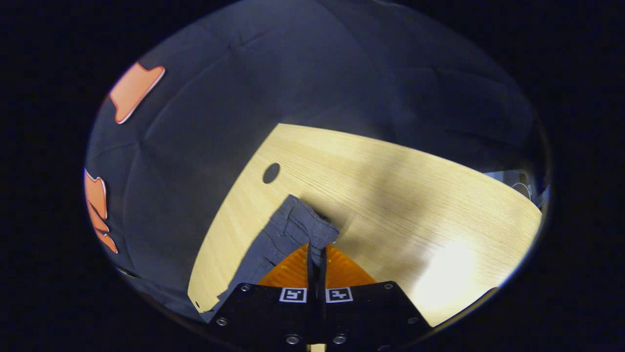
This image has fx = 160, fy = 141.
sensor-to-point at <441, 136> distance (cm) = 48
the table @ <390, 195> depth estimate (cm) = 17
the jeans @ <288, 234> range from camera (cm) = 20
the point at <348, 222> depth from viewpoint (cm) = 18
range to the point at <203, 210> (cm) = 35
